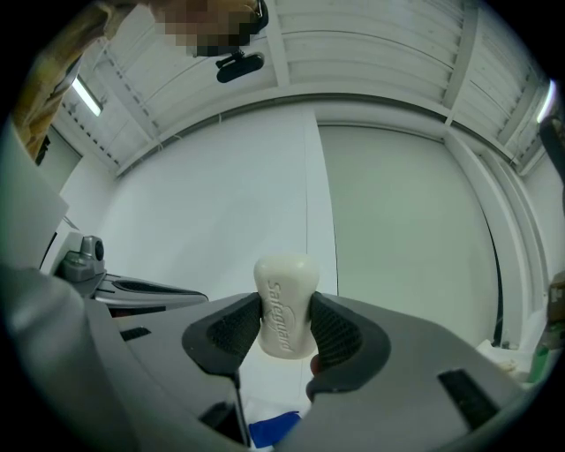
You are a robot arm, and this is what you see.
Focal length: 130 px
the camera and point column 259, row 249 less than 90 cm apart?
yep
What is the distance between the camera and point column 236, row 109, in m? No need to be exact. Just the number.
1.18
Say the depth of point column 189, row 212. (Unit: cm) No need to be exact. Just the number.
64
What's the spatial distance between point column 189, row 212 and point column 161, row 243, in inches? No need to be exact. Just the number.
10
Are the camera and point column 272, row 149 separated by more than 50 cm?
yep
